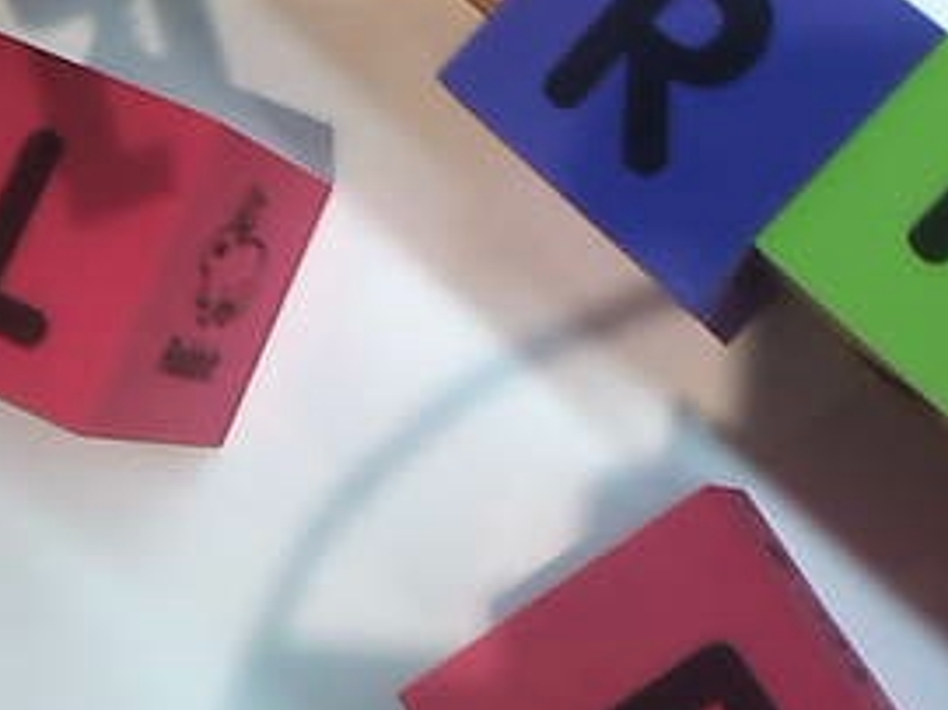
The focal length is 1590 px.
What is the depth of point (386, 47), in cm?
28.3
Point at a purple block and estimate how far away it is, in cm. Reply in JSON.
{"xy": [690, 47], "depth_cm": 21.7}
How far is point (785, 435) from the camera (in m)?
0.26
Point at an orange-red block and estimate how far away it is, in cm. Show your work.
Pixel: (75, 246)
Edge pixels: (7, 397), (145, 91)
Size in pixels = √((145 - 7)² + (397 - 91)²) = 336 px
True size ≈ 4.9 cm
Distance = focal length × true size / size in pixels = 1590 × 4.9 / 336 = 23.2 cm
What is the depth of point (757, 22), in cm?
21.5
